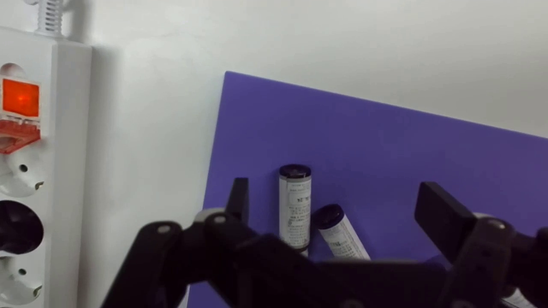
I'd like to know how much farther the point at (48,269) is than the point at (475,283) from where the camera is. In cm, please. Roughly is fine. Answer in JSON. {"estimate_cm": 14}
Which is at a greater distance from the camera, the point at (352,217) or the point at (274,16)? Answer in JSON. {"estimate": "point at (352,217)"}
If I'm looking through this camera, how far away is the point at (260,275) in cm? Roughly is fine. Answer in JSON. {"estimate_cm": 9}
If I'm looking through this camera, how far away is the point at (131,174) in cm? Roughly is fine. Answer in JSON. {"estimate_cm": 24}
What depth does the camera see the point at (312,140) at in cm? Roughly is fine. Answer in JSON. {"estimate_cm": 24}
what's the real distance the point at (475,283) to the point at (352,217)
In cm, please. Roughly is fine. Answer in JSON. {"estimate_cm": 18}
